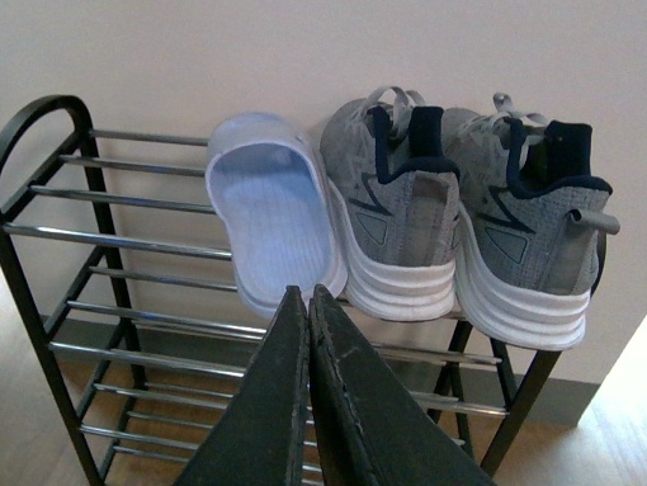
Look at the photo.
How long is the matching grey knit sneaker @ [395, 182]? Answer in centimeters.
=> 17.5 centimeters
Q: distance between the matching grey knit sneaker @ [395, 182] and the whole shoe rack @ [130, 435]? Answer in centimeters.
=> 52.3 centimeters
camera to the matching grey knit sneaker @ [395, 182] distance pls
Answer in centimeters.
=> 31.3 centimeters
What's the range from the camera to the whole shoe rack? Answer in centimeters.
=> 63.9 centimeters
